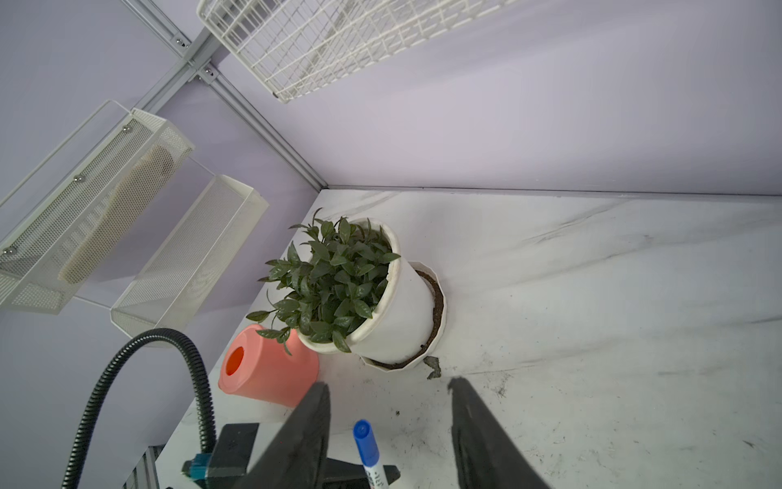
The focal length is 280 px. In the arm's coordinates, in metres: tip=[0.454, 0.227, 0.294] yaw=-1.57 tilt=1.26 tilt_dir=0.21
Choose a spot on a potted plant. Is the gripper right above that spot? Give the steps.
Potted plant: at (356, 304)
Where the gripper would land: (533, 460)
Offset right in the image ≈ -0.103 m
Offset up in the image ≈ 0.115 m
Image right, in the arm's axes = (cos(yaw), sin(yaw)) = (cos(-1.57), sin(-1.57)) = (0.001, -1.000)
Image up, in the arm's axes = (-sin(yaw), cos(yaw)) = (1.000, 0.001)
Move = offset right × image right + offset up × image up = -0.103 × (0.001, -1.000) + 0.115 × (1.000, 0.001) = (0.115, 0.103) m
Target = tip + move = (0.454, 0.227) + (0.115, 0.103) = (0.569, 0.330) m
Length of the move = √(0.115² + 0.103²) = 0.154 m
Lined up (within 0.02 m)? 0.154 ≥ 0.02, so no
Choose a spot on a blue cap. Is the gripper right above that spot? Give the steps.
Blue cap: at (362, 430)
Where the gripper would land: (533, 460)
Offset right in the image ≈ -0.078 m
Offset up in the image ≈ 0.008 m
Image right, in the arm's axes = (cos(yaw), sin(yaw)) = (cos(-1.57), sin(-1.57)) = (0.001, -1.000)
Image up, in the arm's axes = (-sin(yaw), cos(yaw)) = (1.000, 0.001)
Move = offset right × image right + offset up × image up = -0.078 × (0.001, -1.000) + 0.008 × (1.000, 0.001) = (0.008, 0.078) m
Target = tip + move = (0.454, 0.227) + (0.008, 0.078) = (0.462, 0.305) m
Length of the move = √(0.008² + 0.078²) = 0.078 m
Lined up (within 0.02 m)? 0.078 ≥ 0.02, so no
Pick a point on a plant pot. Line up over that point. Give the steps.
Plant pot: at (389, 338)
Where the gripper would land: (533, 460)
Offset right in the image ≈ -0.108 m
Offset up in the image ≈ 0.107 m
Image right, in the arm's axes = (cos(yaw), sin(yaw)) = (cos(-1.57), sin(-1.57)) = (0.001, -1.000)
Image up, in the arm's axes = (-sin(yaw), cos(yaw)) = (1.000, 0.001)
Move = offset right × image right + offset up × image up = -0.108 × (0.001, -1.000) + 0.107 × (1.000, 0.001) = (0.107, 0.108) m
Target = tip + move = (0.454, 0.227) + (0.107, 0.108) = (0.561, 0.335) m
Length of the move = √(0.107² + 0.108²) = 0.152 m
Lined up before the move (within 0.02 m)? 0.152 ≥ 0.02, so no
